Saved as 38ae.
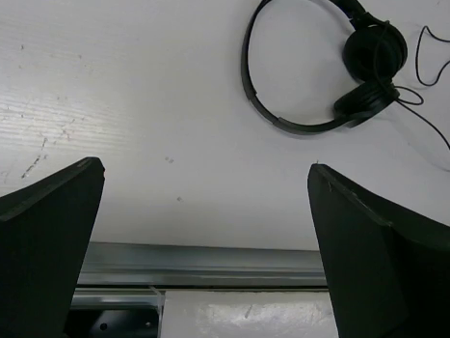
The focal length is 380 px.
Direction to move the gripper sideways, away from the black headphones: left.
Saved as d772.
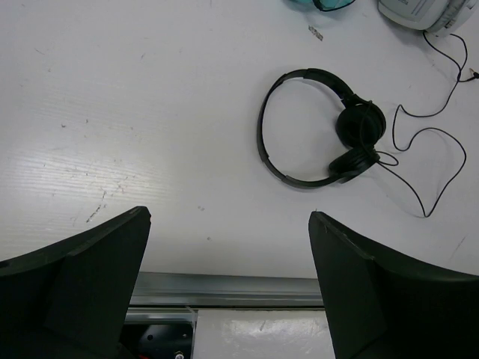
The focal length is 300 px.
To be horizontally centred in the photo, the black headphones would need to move left.
